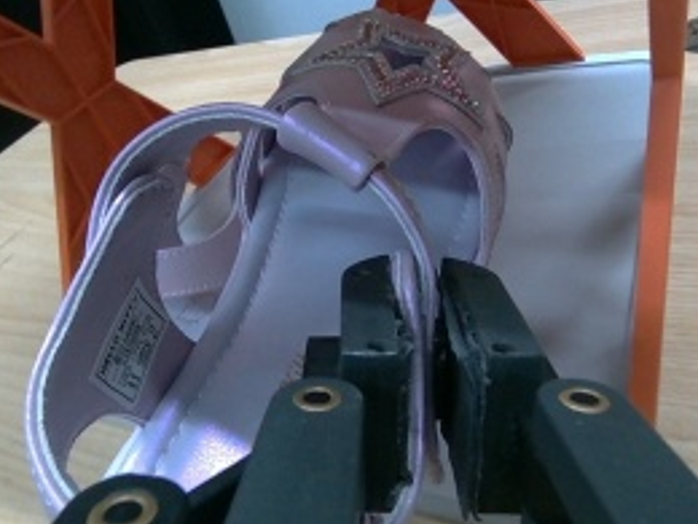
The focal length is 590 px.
Estimate the camera's range to the grey shelf floor at column 578, row 202. Write numbers in words.
=> Twenty-three centimetres.
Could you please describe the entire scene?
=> A shiny lilac sandal with a sparkling star on its toe is held by its strap between the jaws of a dark gripper. Behind it are an orange frame and a flat grey panel. These rest on a light wood-grained surface.
I need to know which of point column 173, row 28 and point column 73, row 4 is farther from the camera.
=> Point column 173, row 28.
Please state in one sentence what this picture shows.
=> A dark two-jawed gripper is holding the strap of a light purple sandal decorated with a star.
Is it more than 20 centimetres from the camera to the orange side struts at column 84, row 68?
=> Yes.
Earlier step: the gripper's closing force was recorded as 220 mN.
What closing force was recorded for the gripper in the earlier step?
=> The recorded closing force was 220 mN.
What is the distance between the camera and point column 186, row 44? Write numbers in words.
=> One hundred forty-eight centimetres.
